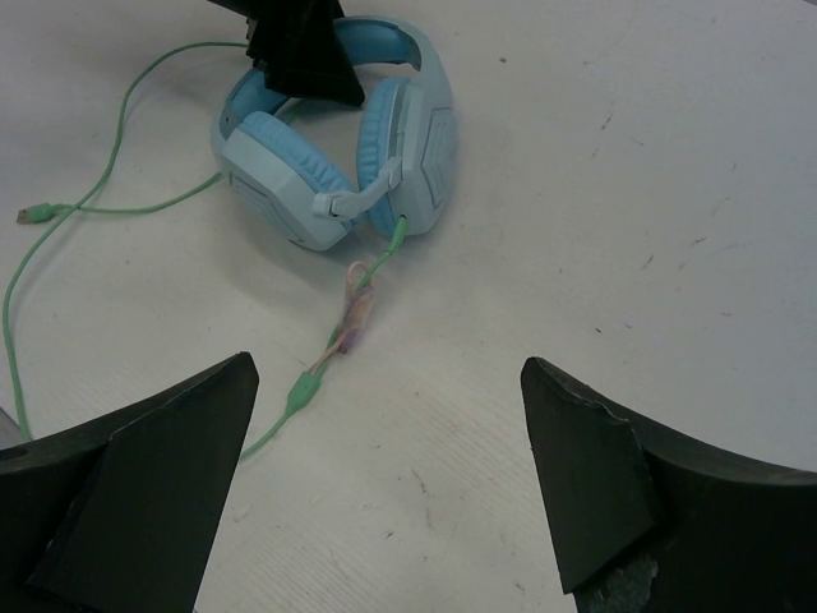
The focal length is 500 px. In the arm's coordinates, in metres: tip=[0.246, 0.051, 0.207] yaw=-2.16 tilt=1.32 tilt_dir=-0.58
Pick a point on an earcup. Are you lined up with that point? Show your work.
Earcup: at (276, 137)
Where the gripper would land if lowered straight down: (411, 462)
Gap right in the image ≈ -0.081 m
Gap up in the image ≈ 0.181 m
Image right, in the arm's axes = (cos(yaw), sin(yaw)) = (cos(-2.16), sin(-2.16)) = (-0.556, -0.831)
Image up, in the arm's axes = (-sin(yaw), cos(yaw)) = (0.831, -0.556)
Move = gap right · image right + gap up · image up = -0.081 · (-0.556, -0.831) + 0.181 · (0.831, -0.556) = (0.195, -0.033) m
Target = tip + move = (0.246, 0.051) + (0.195, -0.033) = (0.441, 0.018) m
Length of the move = √(0.195² + (-0.033)²) = 0.198 m
Lined up (within 0.02 m)? 0.198 ≥ 0.02, so no
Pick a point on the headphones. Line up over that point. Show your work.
Headphones: at (278, 173)
Where the gripper would land if lowered straight down: (411, 462)
Gap right in the image ≈ -0.078 m
Gap up in the image ≈ 0.156 m
Image right, in the arm's axes = (cos(yaw), sin(yaw)) = (cos(-2.16), sin(-2.16)) = (-0.556, -0.831)
Image up, in the arm's axes = (-sin(yaw), cos(yaw)) = (0.831, -0.556)
Move = gap right · image right + gap up · image up = -0.078 · (-0.556, -0.831) + 0.156 · (0.831, -0.556) = (0.173, -0.022) m
Target = tip + move = (0.246, 0.051) + (0.173, -0.022) = (0.419, 0.029) m
Length of the move = √(0.173² + (-0.022)²) = 0.174 m
Lined up already (within 0.02 m)? 0.174 ≥ 0.02, so no
